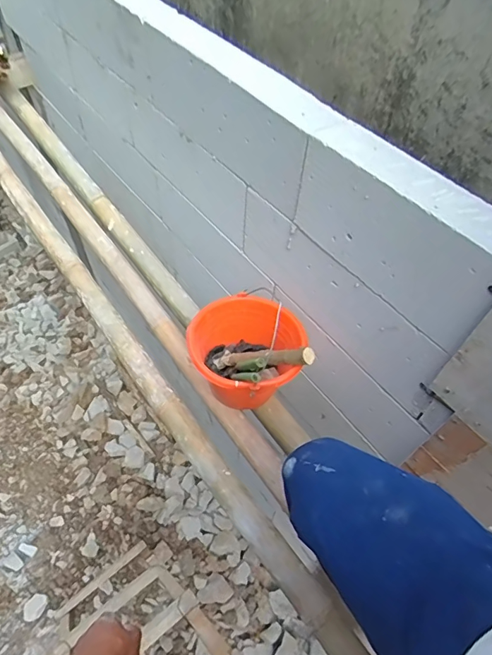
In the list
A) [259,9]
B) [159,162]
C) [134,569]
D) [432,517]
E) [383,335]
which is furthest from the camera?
[134,569]

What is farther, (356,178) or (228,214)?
(228,214)

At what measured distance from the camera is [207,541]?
2.651 metres

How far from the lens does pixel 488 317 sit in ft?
2.068

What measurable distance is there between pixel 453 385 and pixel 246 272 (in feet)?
2.090

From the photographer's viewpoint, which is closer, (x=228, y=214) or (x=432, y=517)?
(x=432, y=517)

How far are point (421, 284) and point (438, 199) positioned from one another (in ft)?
0.433

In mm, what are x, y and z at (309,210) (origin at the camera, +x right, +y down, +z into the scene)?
(125, -228, 879)

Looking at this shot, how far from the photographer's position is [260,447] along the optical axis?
93.1 centimetres

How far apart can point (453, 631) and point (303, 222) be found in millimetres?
708

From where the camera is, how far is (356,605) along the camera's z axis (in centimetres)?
54.2

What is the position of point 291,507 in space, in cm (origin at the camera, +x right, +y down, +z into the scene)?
(6.5, 26.2, 62.9)

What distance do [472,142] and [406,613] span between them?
2.542 ft

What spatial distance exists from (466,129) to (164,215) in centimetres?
98.8

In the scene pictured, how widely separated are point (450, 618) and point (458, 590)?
0.102ft

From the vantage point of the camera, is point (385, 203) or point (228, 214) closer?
point (385, 203)

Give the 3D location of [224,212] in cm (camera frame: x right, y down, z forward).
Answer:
(-5.7, -30.0, 117.0)

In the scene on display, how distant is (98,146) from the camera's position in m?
1.754

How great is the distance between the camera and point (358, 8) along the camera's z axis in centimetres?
91.6

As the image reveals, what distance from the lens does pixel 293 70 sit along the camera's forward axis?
115.6 centimetres

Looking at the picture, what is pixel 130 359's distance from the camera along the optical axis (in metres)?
1.091

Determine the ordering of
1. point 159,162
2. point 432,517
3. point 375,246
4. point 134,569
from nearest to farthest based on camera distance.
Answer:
1. point 432,517
2. point 375,246
3. point 159,162
4. point 134,569

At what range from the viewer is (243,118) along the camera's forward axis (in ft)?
3.077
